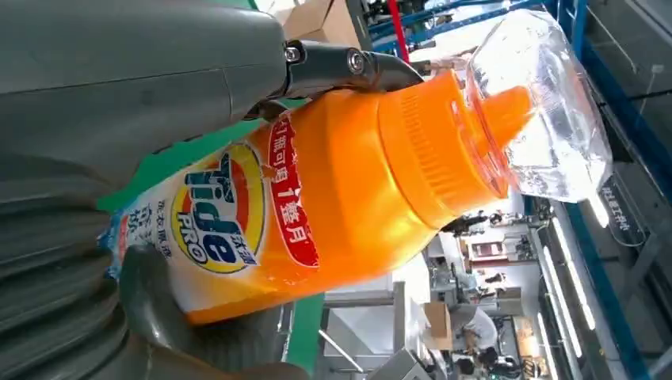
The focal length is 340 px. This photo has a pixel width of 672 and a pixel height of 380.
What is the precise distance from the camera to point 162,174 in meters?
0.387

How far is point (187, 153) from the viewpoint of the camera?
42.9 cm

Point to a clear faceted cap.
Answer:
(547, 104)

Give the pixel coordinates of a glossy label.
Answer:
[217,218]
